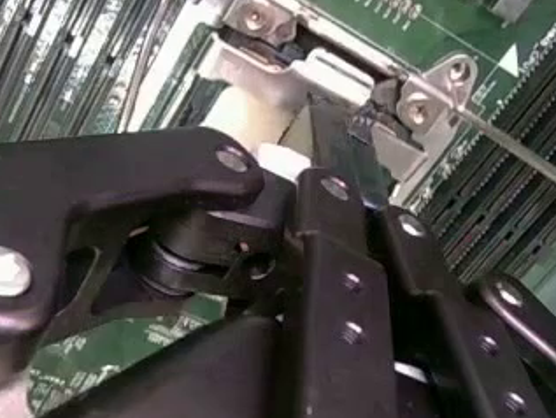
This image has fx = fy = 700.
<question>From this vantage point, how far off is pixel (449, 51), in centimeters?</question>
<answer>16.8 centimeters</answer>
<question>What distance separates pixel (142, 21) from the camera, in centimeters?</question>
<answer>16.0 centimeters</answer>
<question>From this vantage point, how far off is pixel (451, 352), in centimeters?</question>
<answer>9.2 centimeters</answer>
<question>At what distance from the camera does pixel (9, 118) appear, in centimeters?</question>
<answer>16.9 centimeters</answer>
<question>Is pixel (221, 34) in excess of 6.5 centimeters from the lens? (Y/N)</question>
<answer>Y</answer>
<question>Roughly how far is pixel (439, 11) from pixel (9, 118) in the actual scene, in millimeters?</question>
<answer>107 millimeters</answer>
